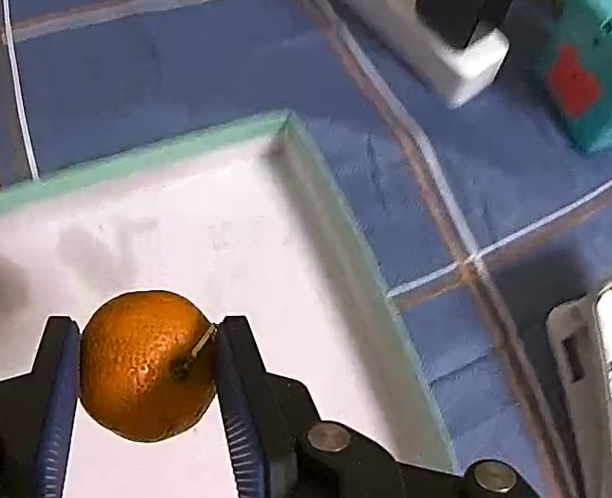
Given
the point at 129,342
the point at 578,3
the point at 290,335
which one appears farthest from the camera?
the point at 578,3

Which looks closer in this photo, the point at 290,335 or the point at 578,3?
the point at 290,335

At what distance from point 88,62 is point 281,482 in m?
0.28

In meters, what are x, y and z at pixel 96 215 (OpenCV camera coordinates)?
(-0.100, -0.015, 0.256)

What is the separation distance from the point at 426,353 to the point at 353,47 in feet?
0.60

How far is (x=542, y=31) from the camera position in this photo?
1.196 ft

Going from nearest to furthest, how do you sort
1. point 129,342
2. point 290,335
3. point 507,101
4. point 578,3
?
point 129,342 < point 290,335 < point 578,3 < point 507,101

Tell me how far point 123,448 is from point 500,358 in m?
0.18

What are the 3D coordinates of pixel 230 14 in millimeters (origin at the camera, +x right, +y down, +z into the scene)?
(-41, -144, 323)

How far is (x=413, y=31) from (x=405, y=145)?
0.07m

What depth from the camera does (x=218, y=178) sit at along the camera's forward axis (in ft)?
0.90

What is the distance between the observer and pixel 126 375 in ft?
0.37

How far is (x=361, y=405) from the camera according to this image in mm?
242

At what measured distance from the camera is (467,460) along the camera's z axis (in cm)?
24.1

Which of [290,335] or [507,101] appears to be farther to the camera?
[507,101]

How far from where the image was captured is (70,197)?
0.24 metres

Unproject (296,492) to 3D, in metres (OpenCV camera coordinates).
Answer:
(0.000, 0.035, 0.077)

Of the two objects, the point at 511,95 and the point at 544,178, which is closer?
the point at 544,178

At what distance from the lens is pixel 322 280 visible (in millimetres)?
262

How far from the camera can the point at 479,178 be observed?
298 millimetres

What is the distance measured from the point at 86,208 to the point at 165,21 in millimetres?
134

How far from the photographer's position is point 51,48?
291 millimetres

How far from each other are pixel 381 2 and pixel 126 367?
281 millimetres
